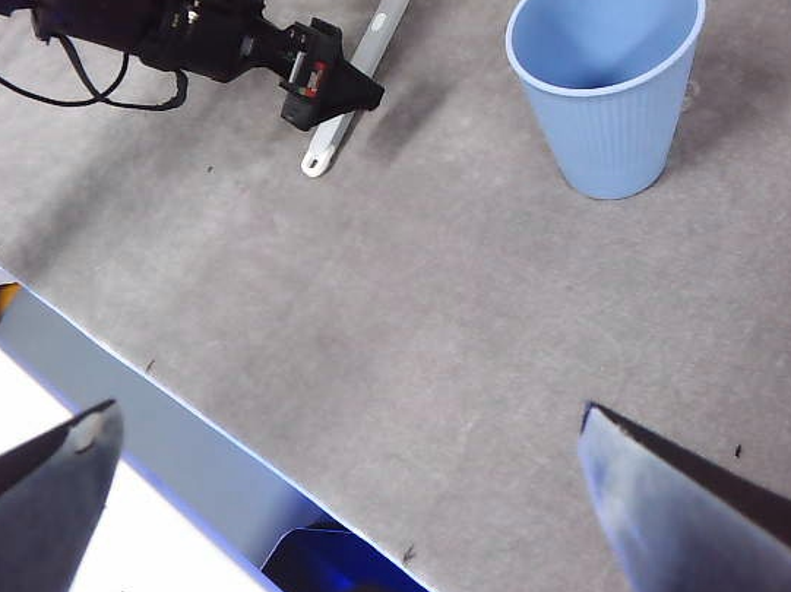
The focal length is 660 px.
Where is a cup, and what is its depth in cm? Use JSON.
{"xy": [601, 37], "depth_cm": 34.2}
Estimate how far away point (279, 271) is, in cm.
44.1
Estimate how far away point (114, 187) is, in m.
0.54
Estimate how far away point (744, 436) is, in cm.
29.9
